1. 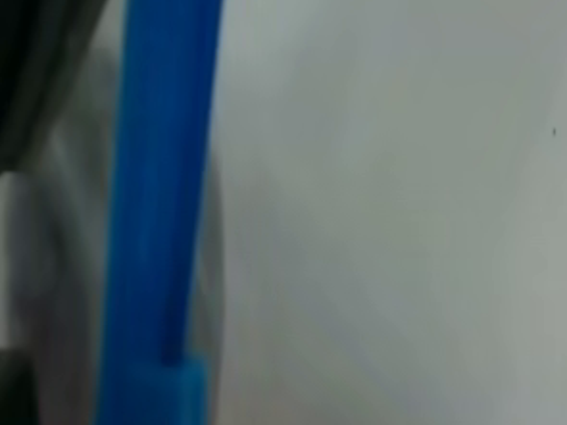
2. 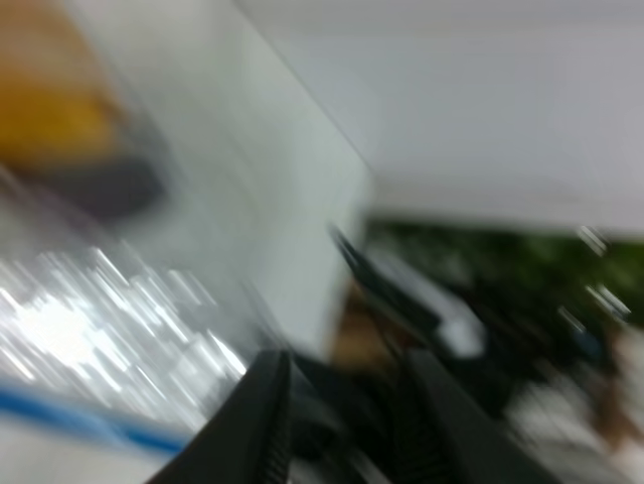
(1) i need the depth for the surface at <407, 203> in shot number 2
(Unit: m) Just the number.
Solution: 0.700
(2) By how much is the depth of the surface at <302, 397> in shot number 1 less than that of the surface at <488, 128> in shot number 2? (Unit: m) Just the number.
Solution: 0.329
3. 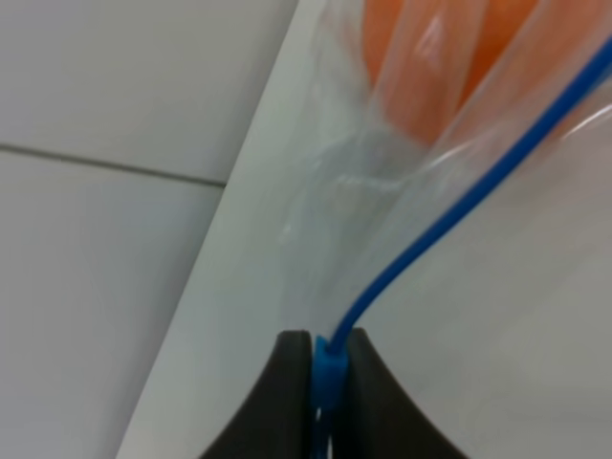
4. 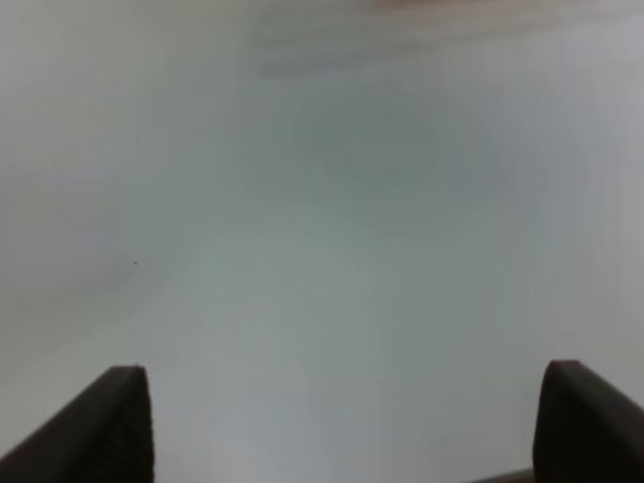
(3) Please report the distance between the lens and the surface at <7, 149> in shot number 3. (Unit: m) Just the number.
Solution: 0.289
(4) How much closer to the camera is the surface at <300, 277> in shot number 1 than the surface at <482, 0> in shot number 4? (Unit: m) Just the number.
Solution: 0.349
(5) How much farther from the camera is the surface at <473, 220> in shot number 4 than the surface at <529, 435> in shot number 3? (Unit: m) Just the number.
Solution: 0.283
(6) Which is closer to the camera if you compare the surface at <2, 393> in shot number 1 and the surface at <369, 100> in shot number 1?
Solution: surface at <2, 393> in shot number 1
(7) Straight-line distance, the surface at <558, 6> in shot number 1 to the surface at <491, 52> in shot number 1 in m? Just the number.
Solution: 0.012
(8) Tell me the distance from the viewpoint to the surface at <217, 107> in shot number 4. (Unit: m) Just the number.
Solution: 0.475
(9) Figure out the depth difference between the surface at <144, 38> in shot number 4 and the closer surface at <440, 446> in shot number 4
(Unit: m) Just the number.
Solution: 0.146
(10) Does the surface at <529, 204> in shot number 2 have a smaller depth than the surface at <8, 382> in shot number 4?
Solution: No.
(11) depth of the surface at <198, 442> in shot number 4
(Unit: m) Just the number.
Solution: 0.355
